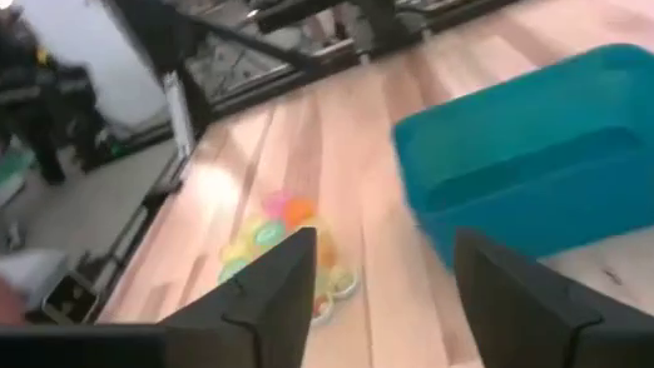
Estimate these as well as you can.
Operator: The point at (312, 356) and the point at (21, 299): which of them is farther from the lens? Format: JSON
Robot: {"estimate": "point at (21, 299)"}
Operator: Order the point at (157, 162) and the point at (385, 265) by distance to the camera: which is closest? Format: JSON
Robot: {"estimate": "point at (385, 265)"}
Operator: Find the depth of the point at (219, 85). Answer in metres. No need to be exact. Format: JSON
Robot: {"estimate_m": 0.75}
